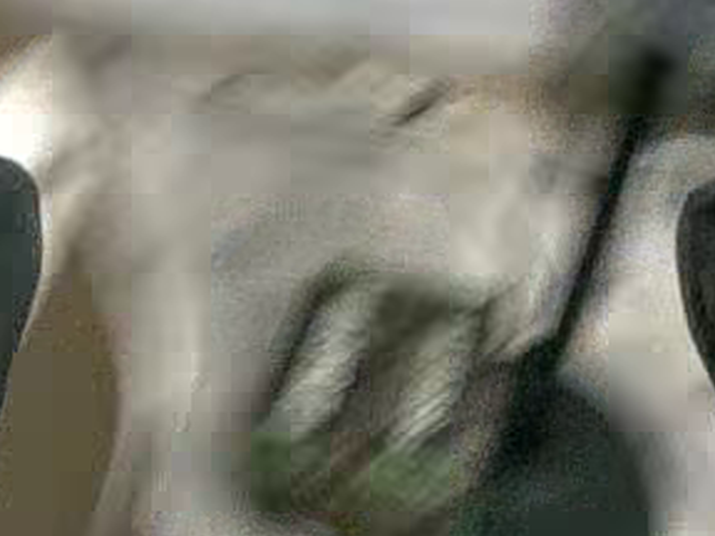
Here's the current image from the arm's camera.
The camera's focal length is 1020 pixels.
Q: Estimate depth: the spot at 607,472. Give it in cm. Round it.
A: 96 centimeters
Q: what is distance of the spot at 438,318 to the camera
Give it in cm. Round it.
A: 89 centimeters
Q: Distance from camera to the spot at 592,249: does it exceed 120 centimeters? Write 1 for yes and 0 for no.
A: 0
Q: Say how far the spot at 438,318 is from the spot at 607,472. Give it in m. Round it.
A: 0.22 meters
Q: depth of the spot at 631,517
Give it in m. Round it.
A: 0.94 meters
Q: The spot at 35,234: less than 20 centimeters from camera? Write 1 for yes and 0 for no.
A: 1
